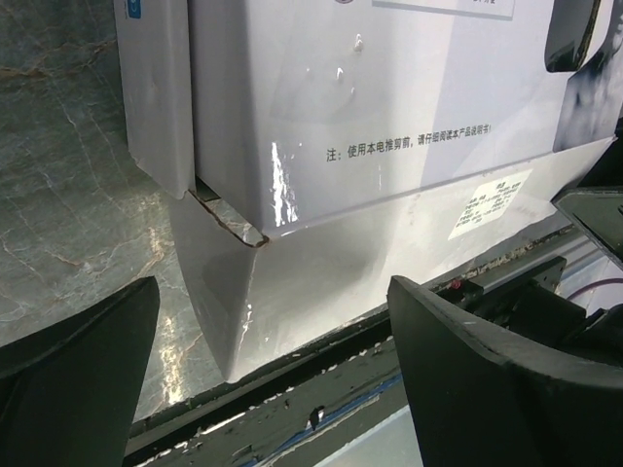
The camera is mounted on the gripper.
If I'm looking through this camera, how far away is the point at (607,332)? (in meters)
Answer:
0.414 meters.
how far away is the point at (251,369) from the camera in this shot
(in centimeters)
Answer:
14.7 centimeters.
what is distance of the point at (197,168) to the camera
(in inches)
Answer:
5.0 inches.
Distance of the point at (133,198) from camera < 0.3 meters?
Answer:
Yep.
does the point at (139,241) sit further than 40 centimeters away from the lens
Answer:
Nope.
